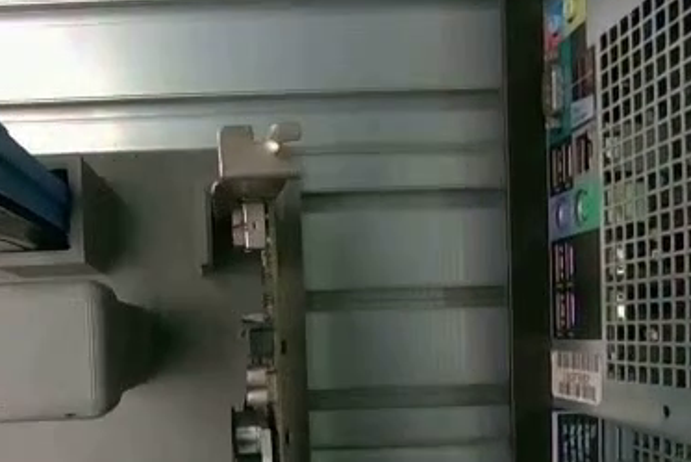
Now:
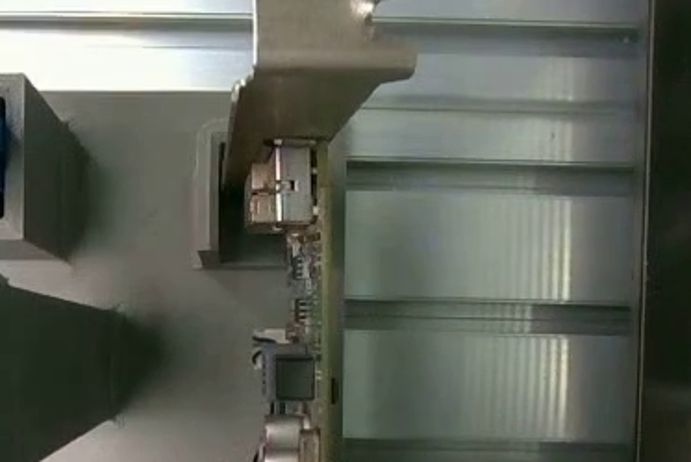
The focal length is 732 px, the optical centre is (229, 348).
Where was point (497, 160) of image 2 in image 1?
[408, 186]
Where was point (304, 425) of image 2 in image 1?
[269, 369]
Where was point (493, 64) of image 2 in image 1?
[402, 118]
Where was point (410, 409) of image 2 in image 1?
[355, 366]
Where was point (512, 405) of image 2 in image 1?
[428, 360]
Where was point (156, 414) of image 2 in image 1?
[175, 379]
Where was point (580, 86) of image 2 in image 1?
[466, 130]
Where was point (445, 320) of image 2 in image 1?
[379, 302]
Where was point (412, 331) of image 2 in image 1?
[354, 311]
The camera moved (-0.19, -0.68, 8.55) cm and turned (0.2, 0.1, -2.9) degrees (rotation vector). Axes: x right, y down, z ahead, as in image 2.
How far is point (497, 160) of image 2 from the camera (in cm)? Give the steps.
Match in image 1: (408, 186)
Lens distortion: small
Without the rotation = (408, 186) rotated by (-0.2, -0.1, 2.9) degrees = (414, 198)
Shift in x = 414 - 497 = -83 px
Pixels from centre = 414 - 229 = 185 px
Depth = (focal length * move right - pixels from centre * move ahead) / shift = (732 * (-0.19) - 185 * 8.55) / (-83) = (-139.08 - 1581.75) / (-83) = -1720.83 / (-83) = 20.7 cm
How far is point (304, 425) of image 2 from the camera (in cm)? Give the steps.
Match in image 1: (269, 369)
Lens distortion: small
Without the rotation = (269, 369) rotated by (-0.2, -0.1, 2.9) degrees = (267, 374)
Shift in y = 374 - 425 = -51 px
Pixels from centre = 374 - 348 = 26 px
Depth = (focal length * move down - pixels from centre * move ahead) / shift = (732 * (-0.68) - 26 * 8.55) / (-51) = (-497.76 - 222.3) / (-51) = -720.06 / (-51) = 14.1 cm
